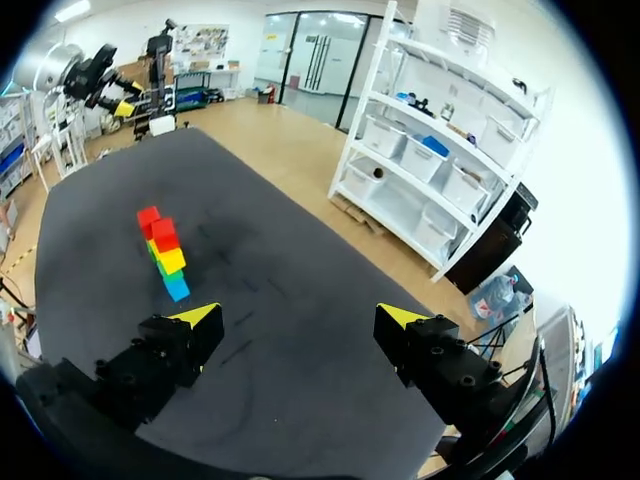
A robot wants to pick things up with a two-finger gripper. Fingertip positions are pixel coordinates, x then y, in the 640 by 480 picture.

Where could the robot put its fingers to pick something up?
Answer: [[144, 249], [183, 232]]

